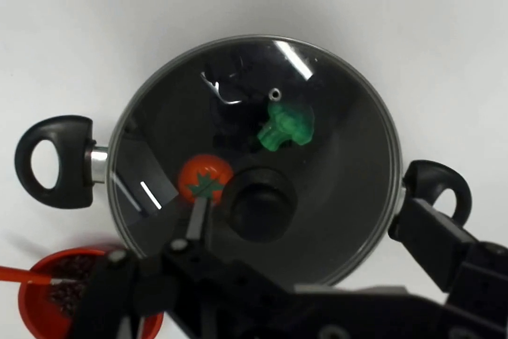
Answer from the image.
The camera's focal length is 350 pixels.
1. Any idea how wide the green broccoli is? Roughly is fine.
5 centimeters
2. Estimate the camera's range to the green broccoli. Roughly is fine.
34 centimeters
